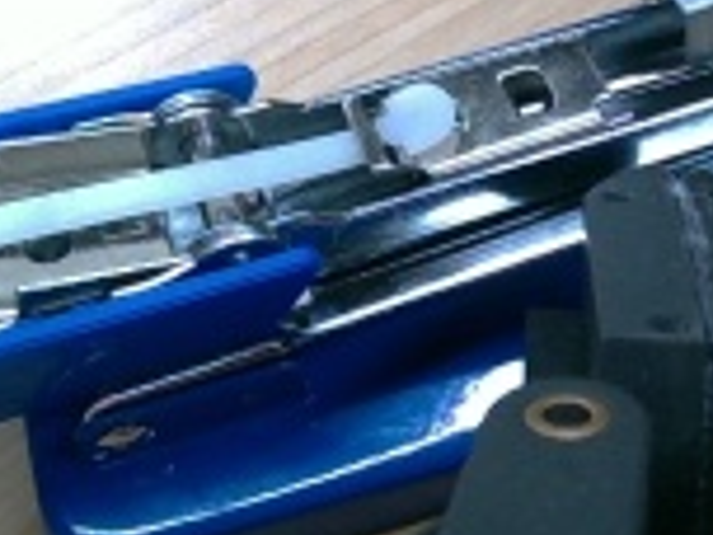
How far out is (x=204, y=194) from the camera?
3.83 inches

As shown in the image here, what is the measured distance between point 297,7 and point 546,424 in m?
0.104

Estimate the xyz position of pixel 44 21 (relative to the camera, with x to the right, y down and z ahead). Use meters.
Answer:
(-0.043, -0.035, 0.156)

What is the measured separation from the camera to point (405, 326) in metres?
0.106

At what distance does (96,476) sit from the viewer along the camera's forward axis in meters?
0.105

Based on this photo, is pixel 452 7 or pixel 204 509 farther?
pixel 452 7

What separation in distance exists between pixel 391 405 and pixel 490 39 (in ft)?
0.216

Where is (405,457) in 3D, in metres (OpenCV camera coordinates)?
(0.005, 0.019, 0.104)

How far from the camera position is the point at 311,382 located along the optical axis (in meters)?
0.108

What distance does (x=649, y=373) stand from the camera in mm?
67

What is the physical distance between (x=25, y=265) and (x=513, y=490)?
5.2cm

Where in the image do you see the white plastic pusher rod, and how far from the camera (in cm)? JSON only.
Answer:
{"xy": [44, 213], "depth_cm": 9.6}

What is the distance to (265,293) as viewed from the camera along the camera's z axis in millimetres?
92

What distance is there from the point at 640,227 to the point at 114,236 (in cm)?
4.6

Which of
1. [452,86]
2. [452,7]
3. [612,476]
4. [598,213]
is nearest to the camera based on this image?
[612,476]

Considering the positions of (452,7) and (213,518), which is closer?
(213,518)

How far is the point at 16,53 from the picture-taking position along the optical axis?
152 millimetres

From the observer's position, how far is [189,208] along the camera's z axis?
0.317 ft
